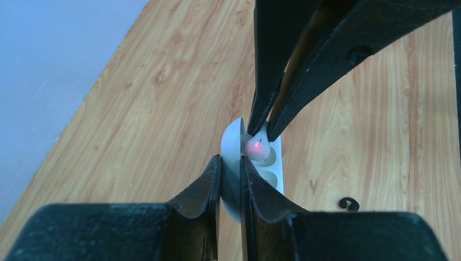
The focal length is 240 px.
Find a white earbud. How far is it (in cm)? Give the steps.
Pixel: (256, 147)
Endpoints: (246, 143), (268, 141)
Size in the image = √((268 - 246)² + (143 - 141)²) = 22 px
Actual size ≈ 1.3 cm
Distance = focal length · actual size / size in the image = 240 · 1.3 / 22 = 14.2 cm
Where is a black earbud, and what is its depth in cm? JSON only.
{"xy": [344, 204], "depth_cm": 34.7}
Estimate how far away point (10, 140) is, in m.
0.400
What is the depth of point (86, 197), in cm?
41.4
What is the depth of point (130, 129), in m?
0.463
